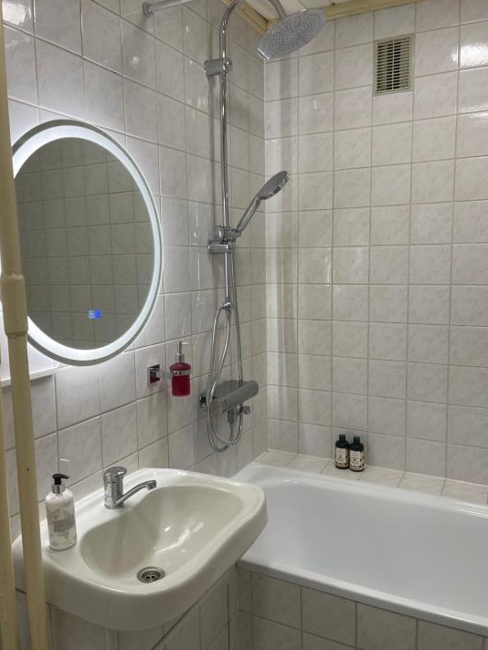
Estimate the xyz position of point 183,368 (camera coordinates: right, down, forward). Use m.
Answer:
(-0.20, 0.14, 1.71)

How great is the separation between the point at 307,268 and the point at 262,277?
0.22 meters

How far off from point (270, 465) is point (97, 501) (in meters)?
1.15

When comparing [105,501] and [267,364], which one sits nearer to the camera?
[105,501]

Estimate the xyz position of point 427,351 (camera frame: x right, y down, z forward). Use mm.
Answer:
(786, 111, 2242)

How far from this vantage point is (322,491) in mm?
2264

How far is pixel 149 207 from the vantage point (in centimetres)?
166

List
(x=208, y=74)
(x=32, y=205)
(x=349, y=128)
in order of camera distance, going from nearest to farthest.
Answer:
(x=32, y=205), (x=208, y=74), (x=349, y=128)

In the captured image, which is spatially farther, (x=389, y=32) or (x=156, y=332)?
(x=389, y=32)

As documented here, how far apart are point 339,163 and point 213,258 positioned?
0.76 meters

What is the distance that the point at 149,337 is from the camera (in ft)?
5.59

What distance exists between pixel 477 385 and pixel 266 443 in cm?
103

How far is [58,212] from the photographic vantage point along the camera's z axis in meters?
1.34

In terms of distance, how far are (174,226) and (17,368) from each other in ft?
2.94

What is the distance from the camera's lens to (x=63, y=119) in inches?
51.9

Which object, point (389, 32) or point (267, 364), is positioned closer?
point (389, 32)

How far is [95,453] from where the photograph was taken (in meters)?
1.49

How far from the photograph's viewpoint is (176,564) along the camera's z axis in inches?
54.8

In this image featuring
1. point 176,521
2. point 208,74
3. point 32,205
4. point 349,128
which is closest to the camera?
point 32,205

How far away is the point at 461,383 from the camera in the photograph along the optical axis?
2.20 metres

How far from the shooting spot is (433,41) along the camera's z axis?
209 cm

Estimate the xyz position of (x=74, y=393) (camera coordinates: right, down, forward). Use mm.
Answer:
(-457, 186, 1410)

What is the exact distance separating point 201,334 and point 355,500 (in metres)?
0.96
